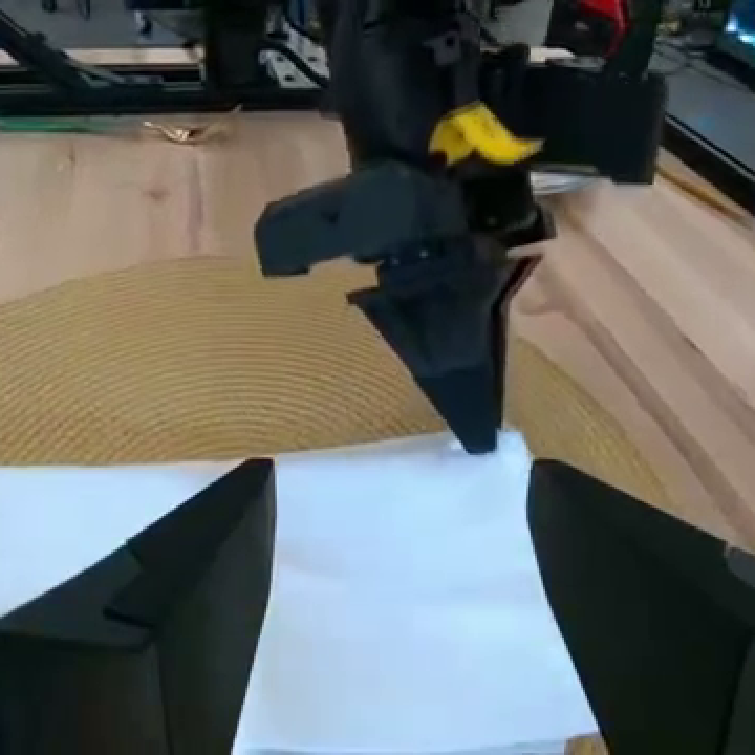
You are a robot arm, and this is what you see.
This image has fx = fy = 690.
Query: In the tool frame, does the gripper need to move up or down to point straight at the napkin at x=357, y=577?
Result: down
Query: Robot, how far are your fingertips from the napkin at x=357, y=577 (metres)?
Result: 0.156 metres
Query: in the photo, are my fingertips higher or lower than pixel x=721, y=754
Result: higher
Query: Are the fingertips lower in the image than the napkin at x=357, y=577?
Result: no
